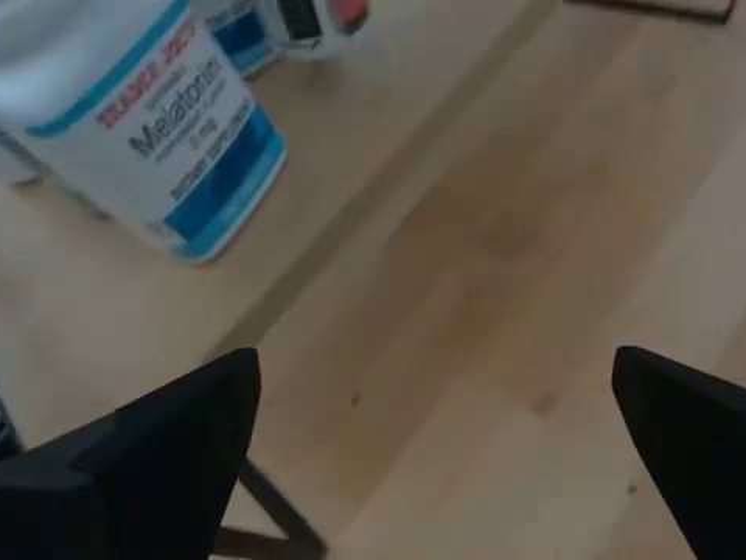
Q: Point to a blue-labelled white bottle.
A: (126, 125)
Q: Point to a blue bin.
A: no blue bin in view
